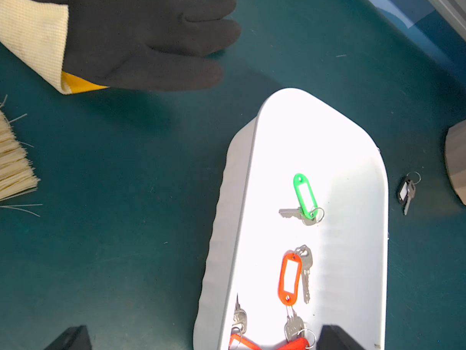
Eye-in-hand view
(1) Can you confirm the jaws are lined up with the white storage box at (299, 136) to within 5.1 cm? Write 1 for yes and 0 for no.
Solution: 0
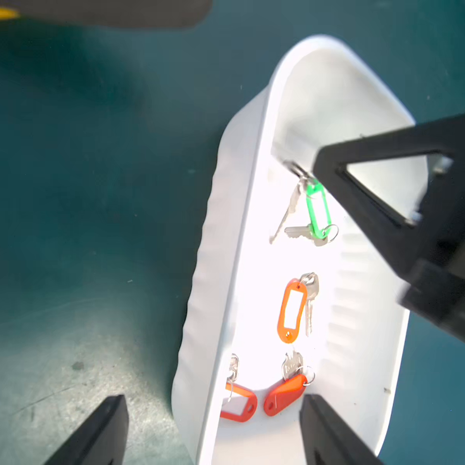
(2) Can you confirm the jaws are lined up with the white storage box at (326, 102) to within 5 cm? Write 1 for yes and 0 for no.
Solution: 0
